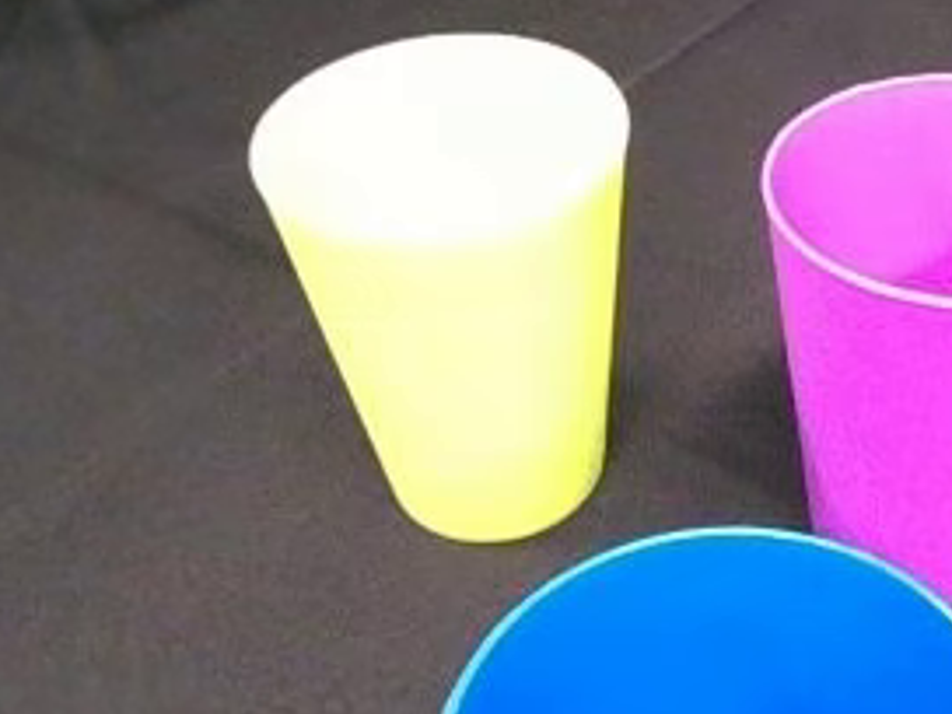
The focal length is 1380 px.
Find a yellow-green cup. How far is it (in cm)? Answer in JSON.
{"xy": [439, 173], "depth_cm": 26.0}
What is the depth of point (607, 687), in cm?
17.3
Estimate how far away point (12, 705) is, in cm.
25.1
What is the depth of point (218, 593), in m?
0.269
